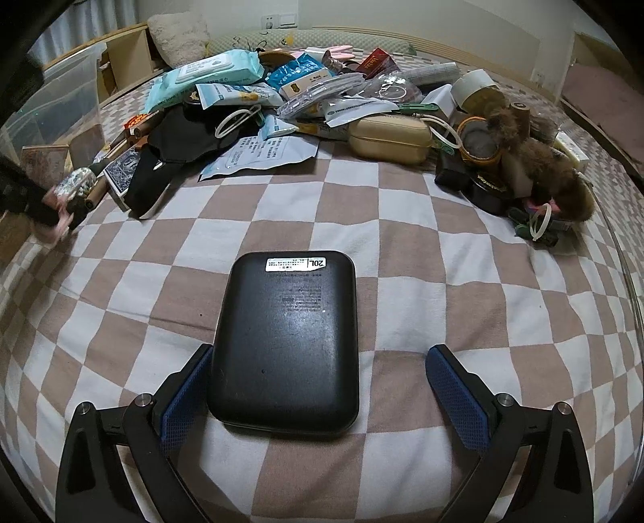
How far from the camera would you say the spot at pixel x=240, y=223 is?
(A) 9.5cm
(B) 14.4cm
B
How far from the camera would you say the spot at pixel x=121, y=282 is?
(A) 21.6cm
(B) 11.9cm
B
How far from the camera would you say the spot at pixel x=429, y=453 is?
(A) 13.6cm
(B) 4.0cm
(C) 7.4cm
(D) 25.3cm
C
